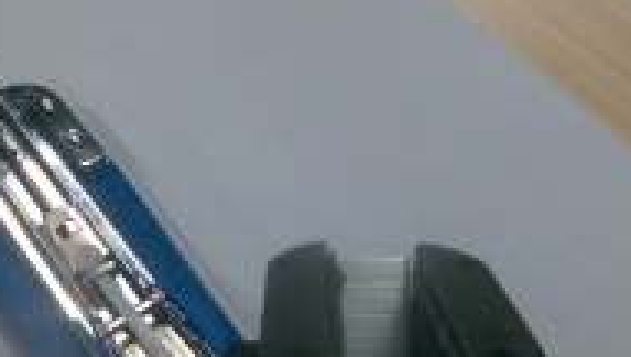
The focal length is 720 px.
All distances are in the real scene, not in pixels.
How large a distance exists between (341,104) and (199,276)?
0.087m

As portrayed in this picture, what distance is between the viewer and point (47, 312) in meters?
0.193

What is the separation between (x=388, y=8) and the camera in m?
0.302

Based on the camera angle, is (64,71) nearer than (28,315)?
No

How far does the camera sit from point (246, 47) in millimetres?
284

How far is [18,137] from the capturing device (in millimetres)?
214

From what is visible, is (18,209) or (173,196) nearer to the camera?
(18,209)

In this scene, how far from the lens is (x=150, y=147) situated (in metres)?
0.251

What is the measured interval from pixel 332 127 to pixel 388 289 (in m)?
0.167

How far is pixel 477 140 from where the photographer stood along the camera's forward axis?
0.851 feet

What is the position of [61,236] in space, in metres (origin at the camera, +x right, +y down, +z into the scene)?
(-0.068, 0.015, 0.189)

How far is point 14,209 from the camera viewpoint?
199 mm

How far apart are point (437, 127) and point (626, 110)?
9.5 cm

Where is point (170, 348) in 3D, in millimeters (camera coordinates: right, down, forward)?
(-35, 41, 169)

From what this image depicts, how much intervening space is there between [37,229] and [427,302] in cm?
13.6

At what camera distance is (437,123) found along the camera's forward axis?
0.264 metres

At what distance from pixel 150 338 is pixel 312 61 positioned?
0.469ft

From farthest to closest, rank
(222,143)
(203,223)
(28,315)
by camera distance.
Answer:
(222,143) → (203,223) → (28,315)

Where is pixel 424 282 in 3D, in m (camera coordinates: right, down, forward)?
(0.014, 0.014, 0.092)

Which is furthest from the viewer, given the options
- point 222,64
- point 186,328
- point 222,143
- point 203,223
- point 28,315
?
point 222,64

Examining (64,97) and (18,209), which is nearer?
(18,209)

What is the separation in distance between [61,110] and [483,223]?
5.62 inches

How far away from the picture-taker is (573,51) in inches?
12.81
